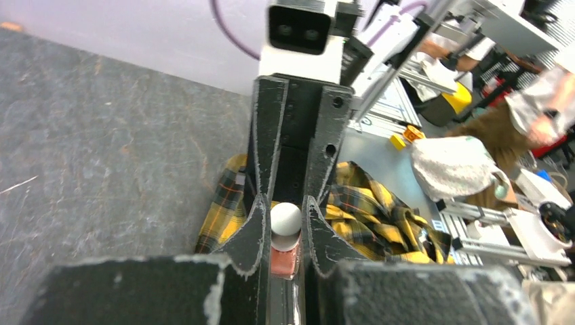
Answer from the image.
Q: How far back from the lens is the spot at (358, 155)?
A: 81.6 cm
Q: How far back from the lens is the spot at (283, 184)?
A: 23.0 cm
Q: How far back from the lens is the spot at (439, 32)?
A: 85.9 cm
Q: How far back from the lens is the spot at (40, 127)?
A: 51.2 cm
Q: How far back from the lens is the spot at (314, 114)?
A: 21.3 cm
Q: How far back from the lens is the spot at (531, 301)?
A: 85.3 cm
